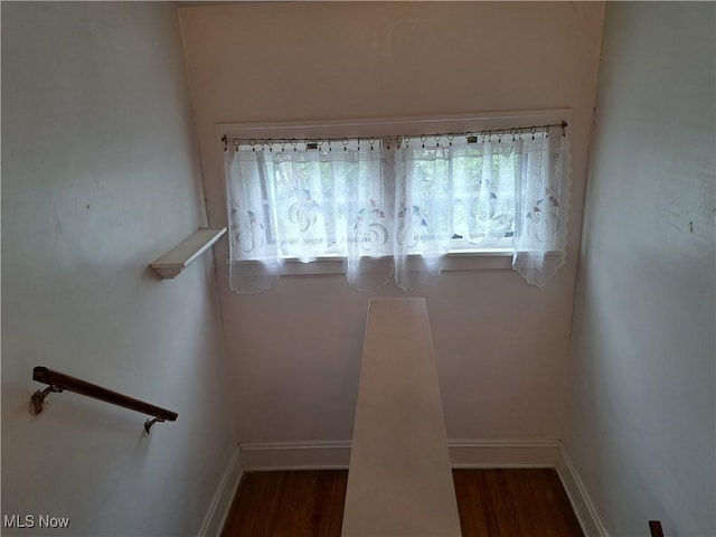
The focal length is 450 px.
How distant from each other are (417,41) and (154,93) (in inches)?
46.2

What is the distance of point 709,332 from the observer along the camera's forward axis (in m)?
1.31

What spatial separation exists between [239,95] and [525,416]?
7.68 ft

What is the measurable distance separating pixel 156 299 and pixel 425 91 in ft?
4.95

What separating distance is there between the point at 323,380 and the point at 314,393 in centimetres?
10

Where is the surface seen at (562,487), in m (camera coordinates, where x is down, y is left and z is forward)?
(1.23, -1.15, 2.52)

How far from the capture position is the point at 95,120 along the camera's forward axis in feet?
4.55

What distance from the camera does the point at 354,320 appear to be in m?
2.48

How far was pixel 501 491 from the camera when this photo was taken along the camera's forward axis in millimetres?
2523

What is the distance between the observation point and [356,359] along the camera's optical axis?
2561 millimetres

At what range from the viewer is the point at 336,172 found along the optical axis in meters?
2.20

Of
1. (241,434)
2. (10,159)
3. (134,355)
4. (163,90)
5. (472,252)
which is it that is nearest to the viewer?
(10,159)

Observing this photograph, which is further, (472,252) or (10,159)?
(472,252)

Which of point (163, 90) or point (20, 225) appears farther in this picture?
point (163, 90)

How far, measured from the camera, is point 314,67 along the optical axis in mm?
2105

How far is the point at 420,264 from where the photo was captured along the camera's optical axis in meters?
2.33

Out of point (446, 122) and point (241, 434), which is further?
point (241, 434)

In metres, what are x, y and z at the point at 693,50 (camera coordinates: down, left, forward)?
(-0.67, -1.03, 1.37)

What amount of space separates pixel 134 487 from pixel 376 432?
3.25ft

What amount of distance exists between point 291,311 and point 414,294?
68 cm

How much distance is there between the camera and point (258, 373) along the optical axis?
2.60 meters

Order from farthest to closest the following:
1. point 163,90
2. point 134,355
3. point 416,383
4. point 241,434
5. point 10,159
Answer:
point 241,434 → point 163,90 → point 134,355 → point 416,383 → point 10,159

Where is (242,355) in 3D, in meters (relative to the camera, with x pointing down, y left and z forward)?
(0.50, 0.67, 2.57)
